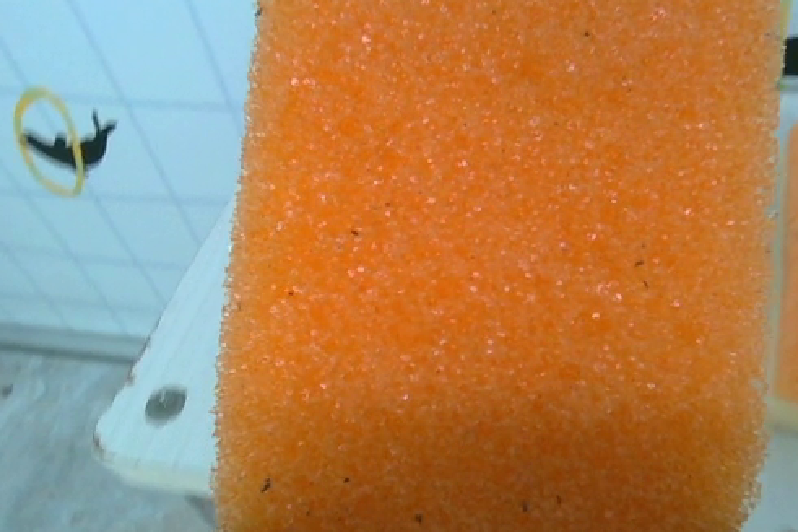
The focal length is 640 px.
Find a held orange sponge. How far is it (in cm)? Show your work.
Position in the image: (496, 292)
Edges: (227, 293), (766, 318)
Span in the image = sqrt((766 - 227)**2 + (318 - 293)**2) = 540 px
Real span ~ 6.8 cm
Distance = focal length * real span / span in the image = 640 * 6.8 / 540 = 8.1 cm
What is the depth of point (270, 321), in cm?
7.9
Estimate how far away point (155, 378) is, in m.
0.194
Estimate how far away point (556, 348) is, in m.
0.078
